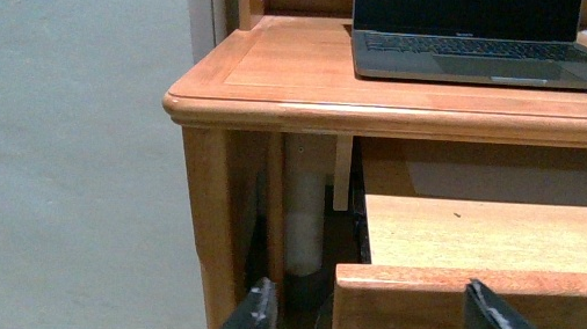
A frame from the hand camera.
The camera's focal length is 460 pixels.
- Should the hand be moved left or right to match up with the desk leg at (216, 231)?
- Left.
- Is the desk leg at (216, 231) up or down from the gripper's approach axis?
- Down.
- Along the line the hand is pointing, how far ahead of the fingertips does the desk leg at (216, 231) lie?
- 28.3 cm.
